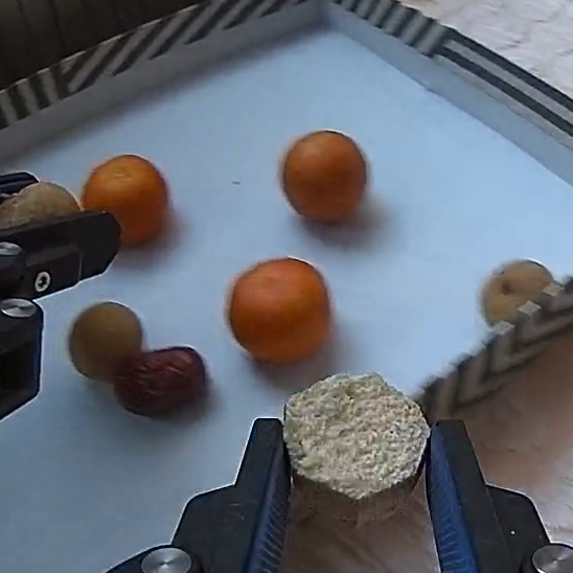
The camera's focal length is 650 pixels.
### Poking the small round tan fruit at (106,335) so it moves toward the image's vertical centre line: right or left side?
left

### Want the white tray at (488,169) closer to the image centre? Push it from which side, right or left?
right

